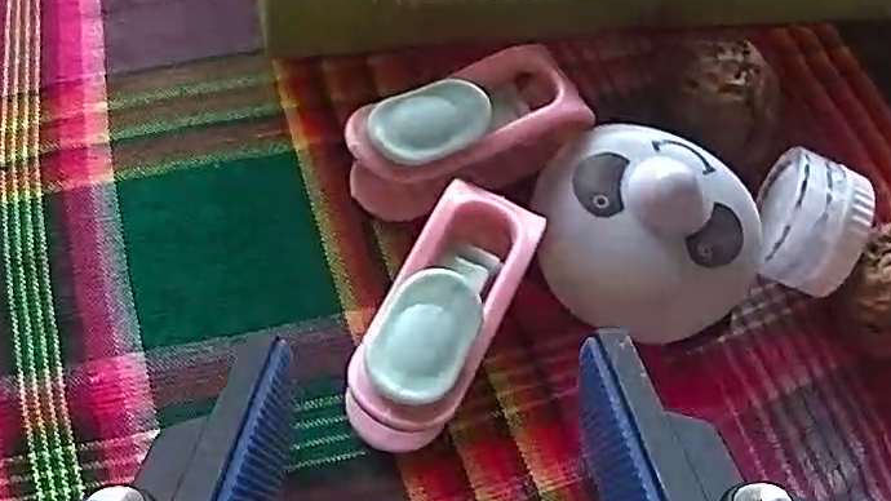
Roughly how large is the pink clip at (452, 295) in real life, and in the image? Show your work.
Actual size ≈ 4.5 cm
Edge pixels: (370, 443), (505, 200)
Size in pixels = √((505 − 370)² + (443 − 200)²) = 278 px
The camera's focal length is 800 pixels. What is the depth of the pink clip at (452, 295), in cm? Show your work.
Depth = focal length × actual size ÷ size in pixels = 800 × 4.5 ÷ 278 = 12.9 cm
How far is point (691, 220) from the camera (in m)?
0.137
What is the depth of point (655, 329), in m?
0.138
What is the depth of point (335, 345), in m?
0.136
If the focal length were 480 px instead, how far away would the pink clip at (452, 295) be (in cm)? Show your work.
Depth = focal length × actual size ÷ size in pixels = 480 × 4.5 ÷ 278 = 7.8 cm
